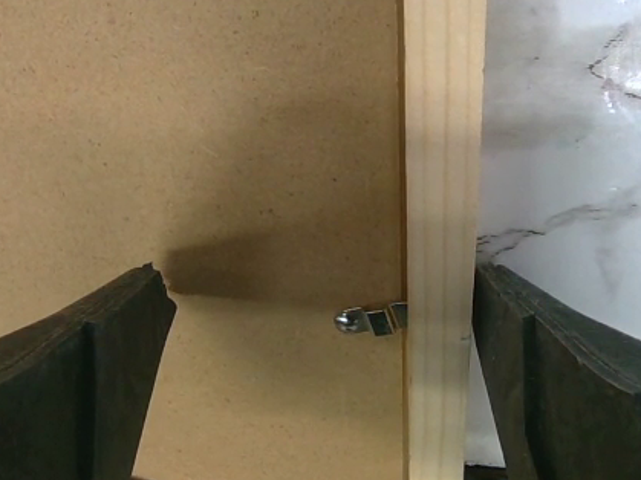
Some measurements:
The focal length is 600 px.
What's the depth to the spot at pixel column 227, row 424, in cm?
approximately 18.1 cm
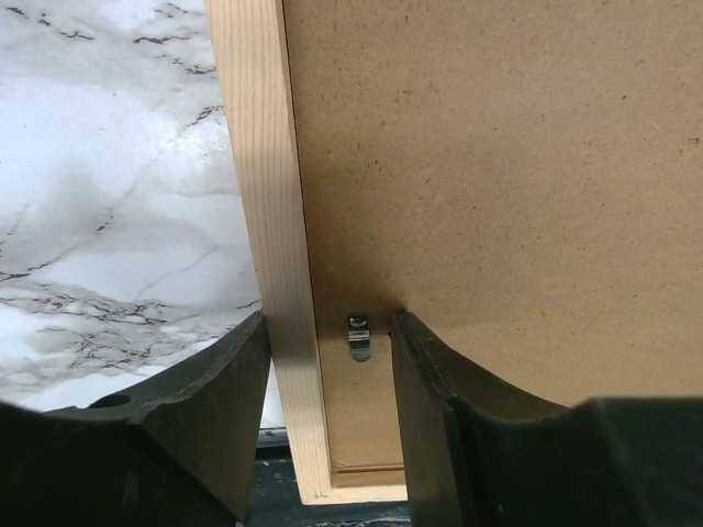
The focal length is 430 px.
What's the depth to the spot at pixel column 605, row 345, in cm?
approximately 16.4 cm
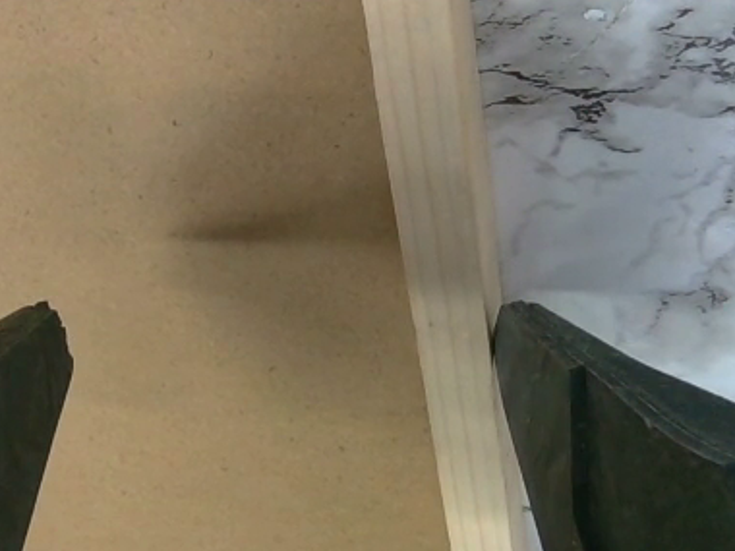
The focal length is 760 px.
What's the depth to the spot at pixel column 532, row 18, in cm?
approximately 13.7 cm
